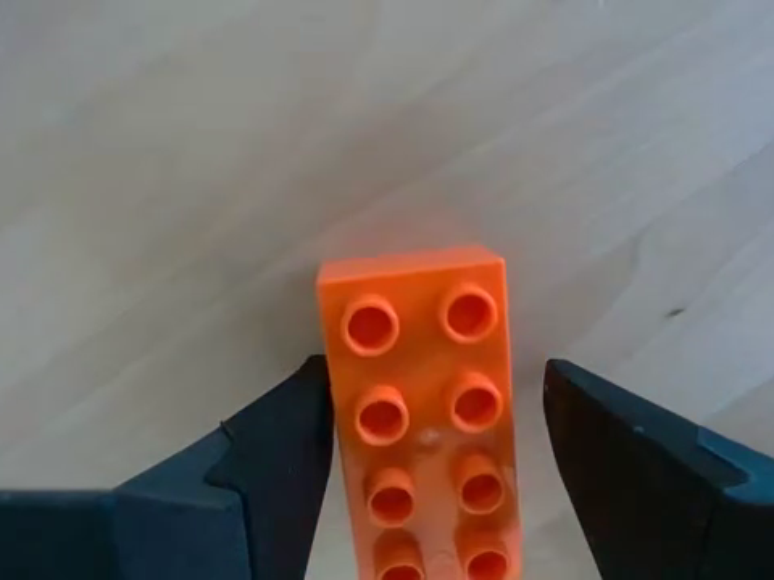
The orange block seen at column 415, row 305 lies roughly 3 cm from the fingertips.
